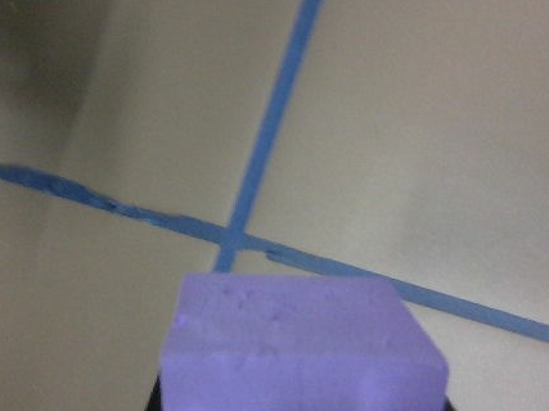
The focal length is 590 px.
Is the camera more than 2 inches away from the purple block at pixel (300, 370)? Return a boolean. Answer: true
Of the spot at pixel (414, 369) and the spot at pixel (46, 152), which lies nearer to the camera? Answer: the spot at pixel (414, 369)
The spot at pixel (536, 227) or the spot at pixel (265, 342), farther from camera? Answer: the spot at pixel (536, 227)
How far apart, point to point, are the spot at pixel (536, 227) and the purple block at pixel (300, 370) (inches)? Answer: 10.2 inches
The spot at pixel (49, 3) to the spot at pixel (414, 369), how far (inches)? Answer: 9.5 inches
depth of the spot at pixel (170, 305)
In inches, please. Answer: 12.4 inches
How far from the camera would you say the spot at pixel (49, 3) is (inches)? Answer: 10.9 inches
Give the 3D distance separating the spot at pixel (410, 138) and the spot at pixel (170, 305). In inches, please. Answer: 6.1 inches
